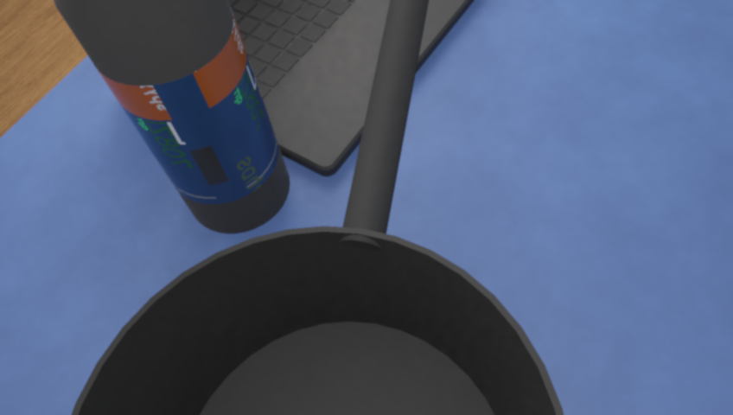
Can you measure point [436, 384] to point [320, 217] in cm?
=> Approx. 14.1 cm.
Can you measure point [486, 360] to point [347, 91] in cm?
=> Approx. 24.5 cm.
Can you measure point [449, 275] to point [393, 396] in cm?
=> Approx. 11.2 cm.
So is point [285, 31] further from the camera than 70 cm, would you say? True or false?
=> False.
Let me know the depth of point [486, 360]. [cm]
=> Approx. 30.0 cm.
Quick one: depth of point [436, 384] in cm?
=> Approx. 34.4 cm.
Quick one: depth of point [393, 396] in cm?
=> Approx. 34.2 cm.
